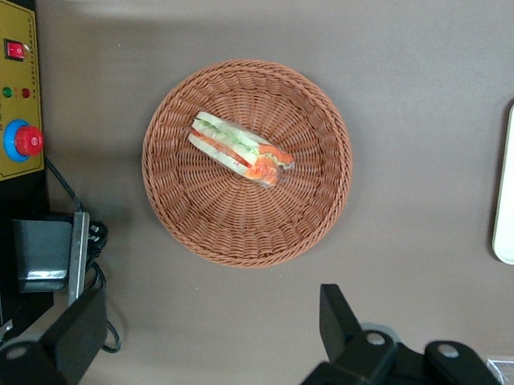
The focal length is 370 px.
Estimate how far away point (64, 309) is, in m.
0.615
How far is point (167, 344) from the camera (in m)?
0.620
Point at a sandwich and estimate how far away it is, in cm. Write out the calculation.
Position in the image: (241, 149)
Endpoints: (230, 169), (249, 132)
Apparent size = sqrt((249 - 230)^2 + (169 - 132)^2) = 42 px
Physical size: about 5.1 cm
Distance = focal length * physical size / apparent size = 370 * 5.1 / 42 = 44.9 cm
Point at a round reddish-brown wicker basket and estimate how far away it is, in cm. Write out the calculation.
Position in the image: (247, 246)
Endpoints: (141, 163), (351, 163)
Apparent size = 351 - 141 = 210 px
Physical size: about 29.2 cm
Distance = focal length * physical size / apparent size = 370 * 29.2 / 210 = 51.4 cm
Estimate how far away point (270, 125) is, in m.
0.537
